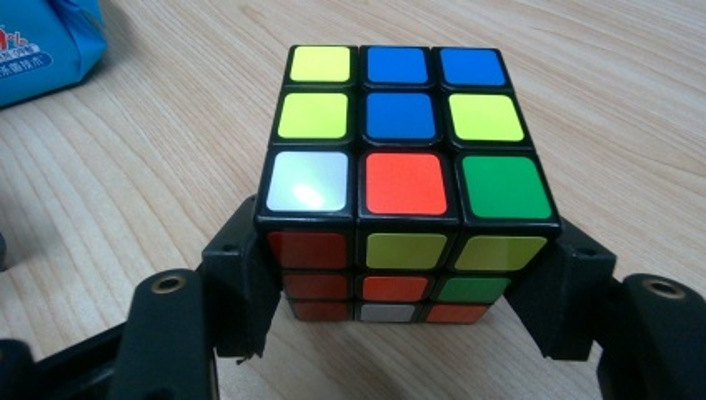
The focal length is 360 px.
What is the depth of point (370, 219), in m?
0.062
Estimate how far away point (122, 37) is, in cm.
19.9
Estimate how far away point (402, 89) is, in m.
0.080
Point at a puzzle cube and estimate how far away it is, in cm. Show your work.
Location: (403, 179)
Edge pixels: (262, 181), (547, 187)
Size in the image = sqrt((547 - 262)^2 + (187 - 181)^2) = 285 px
Actual size ≈ 5.2 cm
Depth = focal length * actual size / size in the image = 360 * 5.2 / 285 = 6.6 cm
